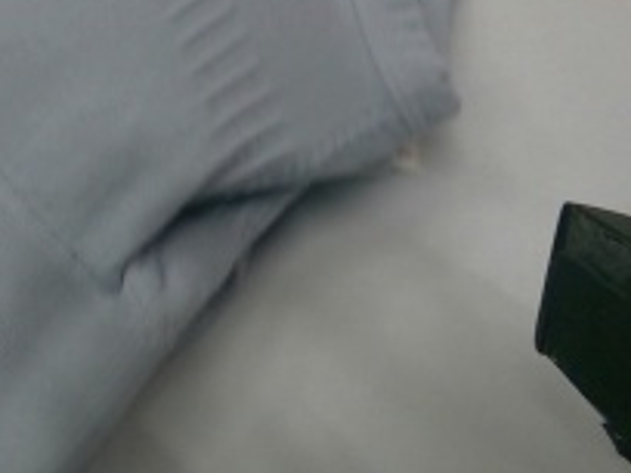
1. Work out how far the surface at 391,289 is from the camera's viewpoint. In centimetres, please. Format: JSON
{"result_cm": 16.3}
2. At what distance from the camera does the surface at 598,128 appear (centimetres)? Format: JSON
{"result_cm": 19.4}
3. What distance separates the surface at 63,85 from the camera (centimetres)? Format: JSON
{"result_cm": 13.8}
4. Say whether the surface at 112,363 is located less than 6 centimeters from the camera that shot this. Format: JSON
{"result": false}
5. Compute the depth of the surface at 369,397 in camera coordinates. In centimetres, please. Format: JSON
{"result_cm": 14.7}
